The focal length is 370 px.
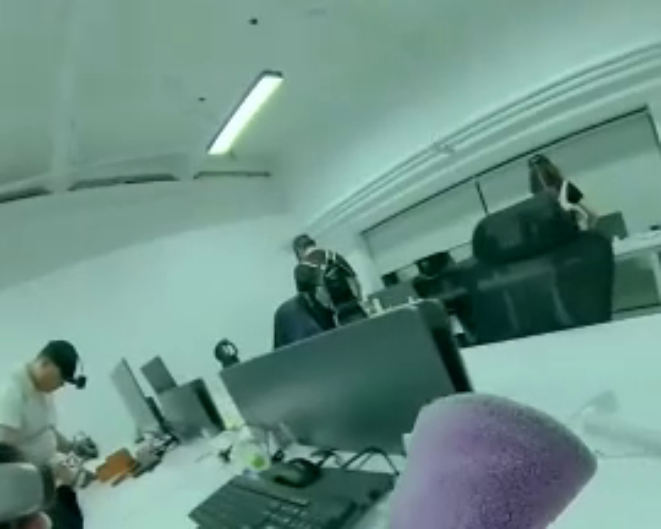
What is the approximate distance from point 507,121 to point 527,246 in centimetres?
232.0

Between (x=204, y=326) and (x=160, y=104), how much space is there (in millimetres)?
2295

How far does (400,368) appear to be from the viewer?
1.716 ft

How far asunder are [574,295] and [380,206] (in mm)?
3619

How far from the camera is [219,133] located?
11.785 ft

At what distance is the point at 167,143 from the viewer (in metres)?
4.37

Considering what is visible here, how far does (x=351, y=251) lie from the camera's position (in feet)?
16.75

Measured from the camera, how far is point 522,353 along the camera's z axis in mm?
847

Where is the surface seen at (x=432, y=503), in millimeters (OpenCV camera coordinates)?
(24, 65, 84)

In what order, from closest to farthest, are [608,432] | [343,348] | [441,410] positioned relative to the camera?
[441,410] < [608,432] < [343,348]

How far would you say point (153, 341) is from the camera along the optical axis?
3967mm

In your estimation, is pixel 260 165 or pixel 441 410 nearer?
pixel 441 410

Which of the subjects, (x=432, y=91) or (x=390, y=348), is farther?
(x=432, y=91)

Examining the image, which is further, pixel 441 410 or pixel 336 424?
pixel 336 424

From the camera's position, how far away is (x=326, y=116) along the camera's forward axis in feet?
14.91

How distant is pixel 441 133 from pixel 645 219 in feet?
6.30

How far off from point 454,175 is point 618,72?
191.2 centimetres

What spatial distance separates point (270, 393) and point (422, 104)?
334.8 cm

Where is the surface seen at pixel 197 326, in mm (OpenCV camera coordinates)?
(-1498, 637, 4267)

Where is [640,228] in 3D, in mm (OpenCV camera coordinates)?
(2577, -479, 2520)

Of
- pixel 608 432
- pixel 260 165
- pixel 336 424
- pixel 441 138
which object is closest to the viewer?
pixel 608 432

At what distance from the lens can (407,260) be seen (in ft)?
15.32

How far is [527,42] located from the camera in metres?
2.62
